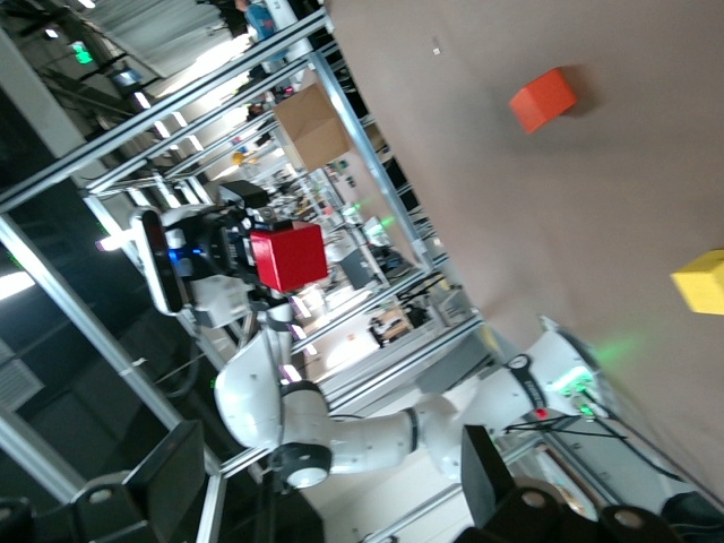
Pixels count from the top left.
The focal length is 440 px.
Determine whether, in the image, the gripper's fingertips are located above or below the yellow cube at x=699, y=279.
The gripper's fingertips appear below the yellow cube at x=699, y=279 in the image.

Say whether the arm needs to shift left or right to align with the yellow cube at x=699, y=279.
My answer: right.

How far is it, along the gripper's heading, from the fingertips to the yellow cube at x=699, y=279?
Still 27.0 centimeters.

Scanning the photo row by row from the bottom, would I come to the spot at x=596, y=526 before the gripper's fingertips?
Yes.

